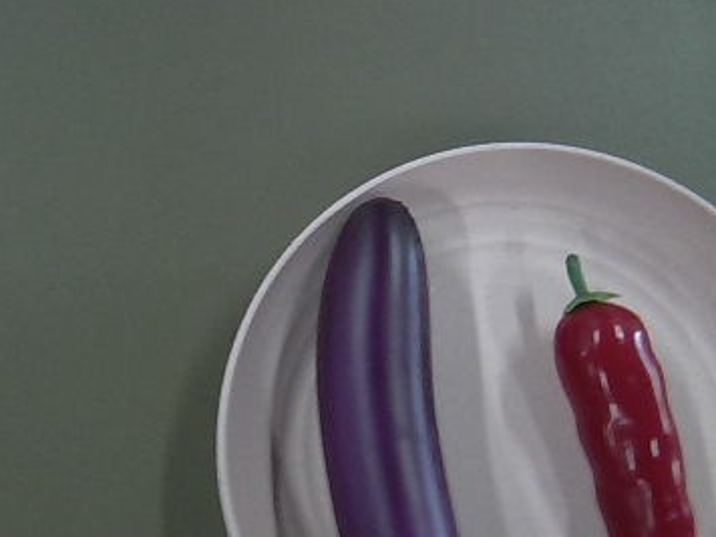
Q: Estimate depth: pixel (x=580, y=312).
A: Roughly 36.0cm.
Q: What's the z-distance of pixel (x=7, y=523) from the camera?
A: Roughly 33.2cm.
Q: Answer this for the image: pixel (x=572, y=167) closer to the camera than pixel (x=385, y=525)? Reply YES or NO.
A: NO.
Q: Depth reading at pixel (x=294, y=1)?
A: Roughly 39.4cm.
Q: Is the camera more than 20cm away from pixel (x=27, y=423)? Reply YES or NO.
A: YES.
